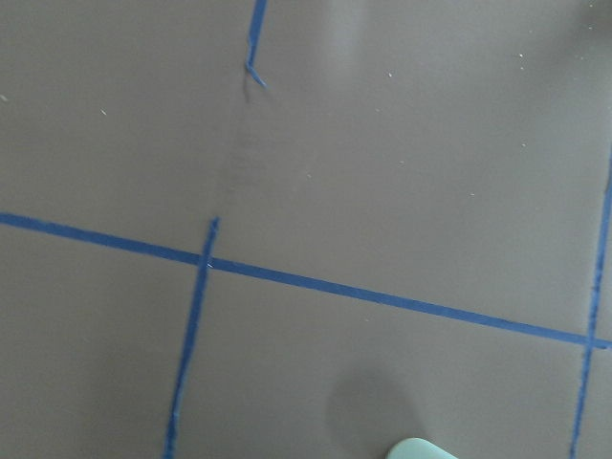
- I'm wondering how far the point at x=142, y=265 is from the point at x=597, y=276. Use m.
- About 0.454 m.
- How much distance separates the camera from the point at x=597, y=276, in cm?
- About 46.6 cm.
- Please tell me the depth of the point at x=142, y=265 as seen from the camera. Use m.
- About 0.377 m.
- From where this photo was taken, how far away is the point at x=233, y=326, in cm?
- About 39.1 cm.
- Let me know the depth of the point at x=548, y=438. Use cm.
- About 44.8 cm.
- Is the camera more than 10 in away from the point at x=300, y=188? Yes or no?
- Yes.
